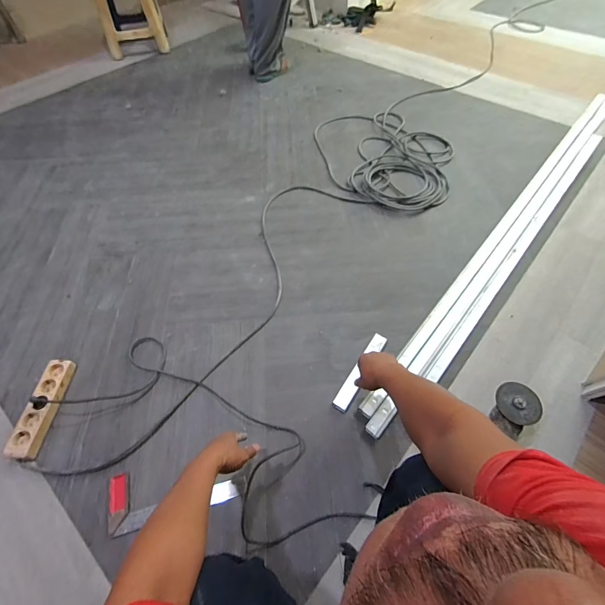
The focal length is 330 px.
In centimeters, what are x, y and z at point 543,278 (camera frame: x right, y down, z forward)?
(80.4, -7.9, 110.7)

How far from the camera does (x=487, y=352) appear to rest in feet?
3.126

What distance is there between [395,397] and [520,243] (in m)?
0.941

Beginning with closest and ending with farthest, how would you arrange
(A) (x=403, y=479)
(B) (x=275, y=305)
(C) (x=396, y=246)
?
1. (A) (x=403, y=479)
2. (B) (x=275, y=305)
3. (C) (x=396, y=246)

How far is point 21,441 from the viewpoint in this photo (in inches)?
32.53

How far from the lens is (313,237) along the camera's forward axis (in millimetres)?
1247

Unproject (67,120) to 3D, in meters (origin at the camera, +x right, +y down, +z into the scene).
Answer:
(-1.353, -1.049, 1.910)

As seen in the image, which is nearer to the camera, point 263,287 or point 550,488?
point 550,488

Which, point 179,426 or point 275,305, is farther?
point 275,305

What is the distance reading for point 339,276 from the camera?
3.697 feet

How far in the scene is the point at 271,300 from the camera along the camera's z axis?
1.075 meters

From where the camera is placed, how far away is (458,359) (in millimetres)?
930

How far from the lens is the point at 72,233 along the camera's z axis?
4.404 ft

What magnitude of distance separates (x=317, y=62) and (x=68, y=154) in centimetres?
163.1

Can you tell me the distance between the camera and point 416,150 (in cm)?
155.1

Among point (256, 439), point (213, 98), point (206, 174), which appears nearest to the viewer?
point (256, 439)

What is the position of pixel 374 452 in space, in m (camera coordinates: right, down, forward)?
(0.176, 0.368, 0.812)

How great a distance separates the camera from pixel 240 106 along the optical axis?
1.858 meters

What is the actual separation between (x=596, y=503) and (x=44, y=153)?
237.3 cm

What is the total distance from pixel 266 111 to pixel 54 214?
45.78 inches

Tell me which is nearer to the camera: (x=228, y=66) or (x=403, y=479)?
(x=403, y=479)

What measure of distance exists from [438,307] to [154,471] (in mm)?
903

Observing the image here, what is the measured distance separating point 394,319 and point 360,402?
0.292 metres
